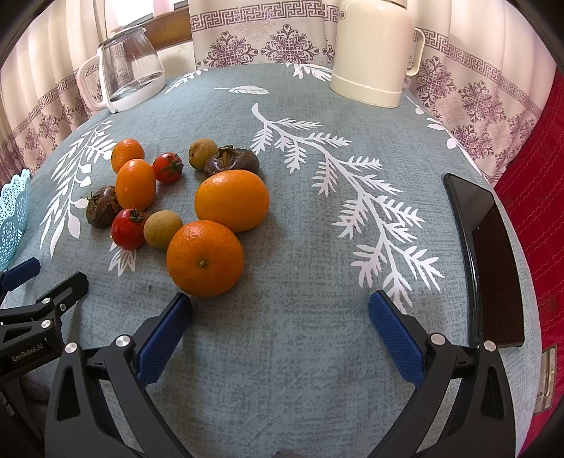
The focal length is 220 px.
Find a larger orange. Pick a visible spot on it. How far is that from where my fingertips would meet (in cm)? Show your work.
Where the fingertips would meet: at (281, 292), depth ≈ 12.9 cm
Larger orange: at (232, 200), depth ≈ 11.3 cm
Ahead = object depth − fingertip depth = 11.3 − 12.9 = -1.6 cm
Right of the fingertips ≈ -2.6 cm
Down from the fingertips ≈ -5.4 cm
Distance = √(ahead² + right² + down²) = √((-1.6)² + (-2.6)² + (-5.4)²) = 6.2 cm
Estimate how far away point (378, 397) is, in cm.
7.6
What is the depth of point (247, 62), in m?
0.437
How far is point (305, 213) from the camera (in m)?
0.141
